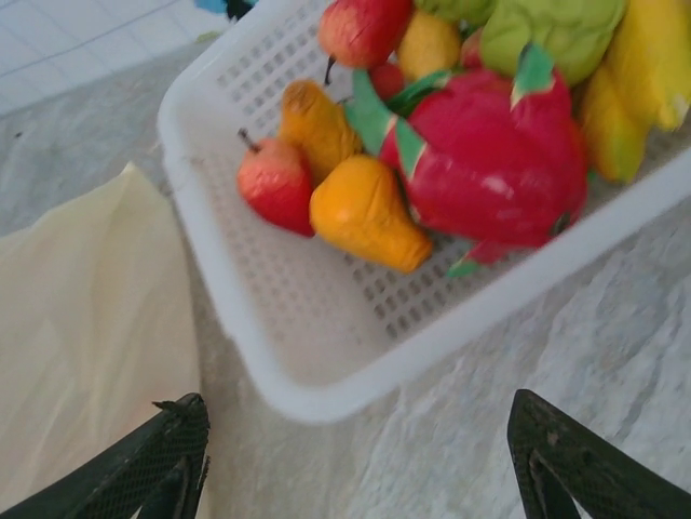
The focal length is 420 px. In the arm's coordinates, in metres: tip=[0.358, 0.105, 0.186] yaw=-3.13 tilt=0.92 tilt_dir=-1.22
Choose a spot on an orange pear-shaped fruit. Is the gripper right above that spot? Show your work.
Orange pear-shaped fruit: at (362, 211)
Where the gripper would land: (477, 427)
Offset right in the picture ≈ -0.044 m
Offset up in the picture ≈ 0.118 m
Picture right, in the arm's axes = (cos(yaw), sin(yaw)) = (cos(-3.13), sin(-3.13)) = (-1.000, -0.012)
Picture up, in the arm's axes = (-sin(yaw), cos(yaw)) = (0.012, -1.000)
Move = offset right × picture right + offset up × picture up = -0.044 × (-1.000, -0.012) + 0.118 × (0.012, -1.000) = (0.045, -0.117) m
Target = tip + move = (0.358, 0.105) + (0.045, -0.117) = (0.403, -0.012) m
Length of the move = √(0.045² + (-0.117)²) = 0.125 m
Lined up (within 0.02 m)? 0.125 ≥ 0.02, so no
